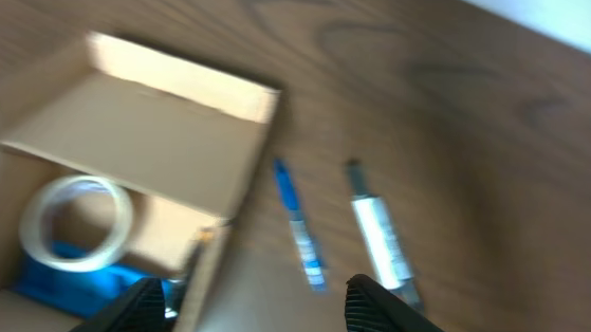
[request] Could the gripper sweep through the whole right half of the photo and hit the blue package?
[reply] no
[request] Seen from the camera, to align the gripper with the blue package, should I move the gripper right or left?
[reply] left
